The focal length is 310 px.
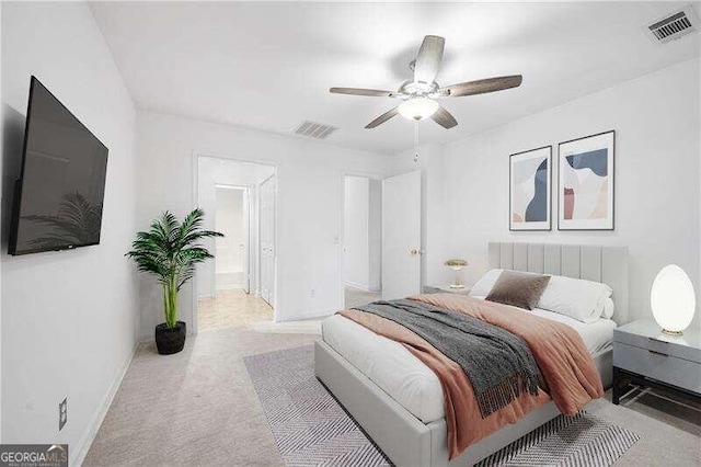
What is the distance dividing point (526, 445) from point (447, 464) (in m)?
0.70

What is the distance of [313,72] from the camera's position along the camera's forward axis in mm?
2672

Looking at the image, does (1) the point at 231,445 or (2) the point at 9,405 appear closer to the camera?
(2) the point at 9,405

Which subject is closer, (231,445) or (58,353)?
(58,353)

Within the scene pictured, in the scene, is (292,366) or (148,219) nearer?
(292,366)

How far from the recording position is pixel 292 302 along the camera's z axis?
14.7ft

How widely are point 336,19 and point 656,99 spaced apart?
282cm

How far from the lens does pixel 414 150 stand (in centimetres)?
498

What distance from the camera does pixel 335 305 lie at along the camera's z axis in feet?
15.9

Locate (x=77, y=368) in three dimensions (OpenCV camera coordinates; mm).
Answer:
(-1577, 780, 1771)

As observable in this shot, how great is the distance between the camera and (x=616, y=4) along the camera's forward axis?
6.14 ft

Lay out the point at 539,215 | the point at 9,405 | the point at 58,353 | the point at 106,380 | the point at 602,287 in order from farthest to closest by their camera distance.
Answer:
the point at 539,215
the point at 602,287
the point at 106,380
the point at 58,353
the point at 9,405

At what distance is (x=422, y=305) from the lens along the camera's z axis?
2.79 meters

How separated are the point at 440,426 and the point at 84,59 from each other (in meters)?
2.97

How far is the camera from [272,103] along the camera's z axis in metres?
3.34

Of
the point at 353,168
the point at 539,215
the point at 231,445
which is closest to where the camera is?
the point at 231,445

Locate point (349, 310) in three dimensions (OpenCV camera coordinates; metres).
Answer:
(-0.01, 0.71, 2.83)

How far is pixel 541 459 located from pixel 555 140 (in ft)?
9.95

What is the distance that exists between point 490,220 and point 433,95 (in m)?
2.30

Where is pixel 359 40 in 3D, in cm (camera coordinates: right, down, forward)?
(7, -138, 220)

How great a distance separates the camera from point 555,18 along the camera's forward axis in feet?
6.48

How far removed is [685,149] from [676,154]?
57 millimetres

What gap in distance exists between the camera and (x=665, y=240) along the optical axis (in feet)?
8.54
